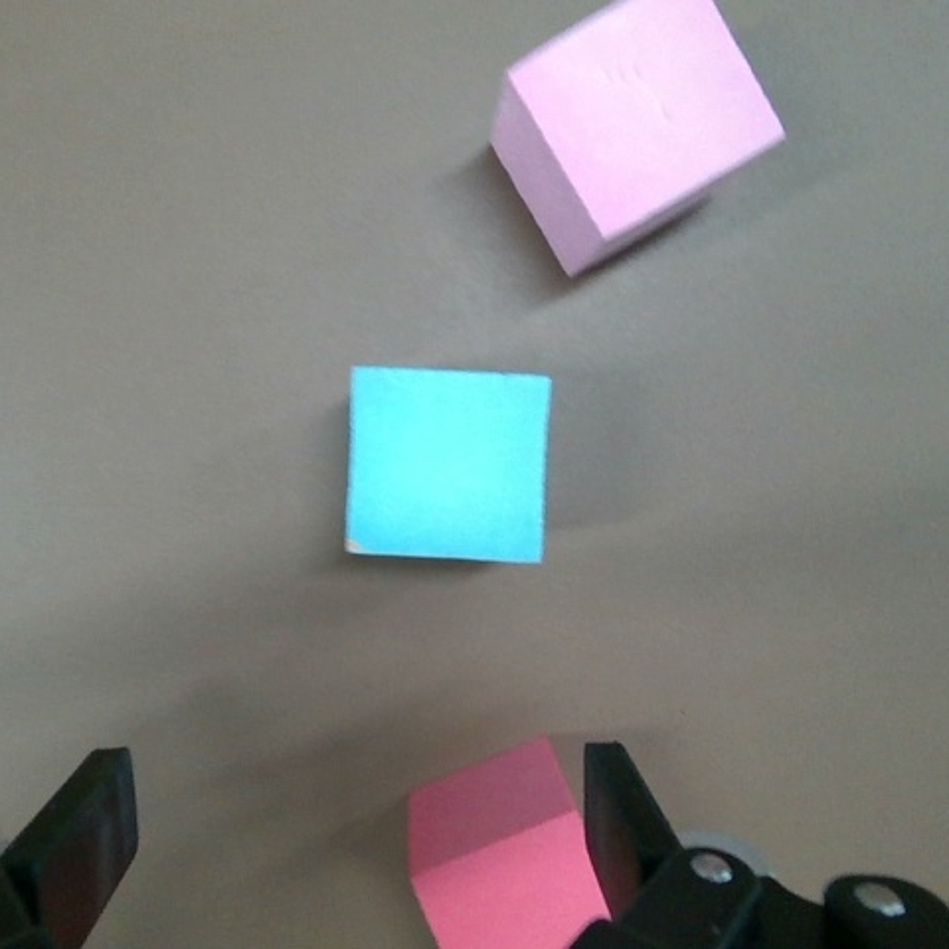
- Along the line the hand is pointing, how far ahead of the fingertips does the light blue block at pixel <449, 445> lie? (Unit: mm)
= 79
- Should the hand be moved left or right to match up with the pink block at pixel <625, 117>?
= right
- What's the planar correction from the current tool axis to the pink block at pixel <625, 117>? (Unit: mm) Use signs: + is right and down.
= [+75, -158]
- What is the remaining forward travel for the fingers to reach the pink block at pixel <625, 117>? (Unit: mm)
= 80
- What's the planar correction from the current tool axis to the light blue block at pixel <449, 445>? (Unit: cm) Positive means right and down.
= [+2.3, -6.1]
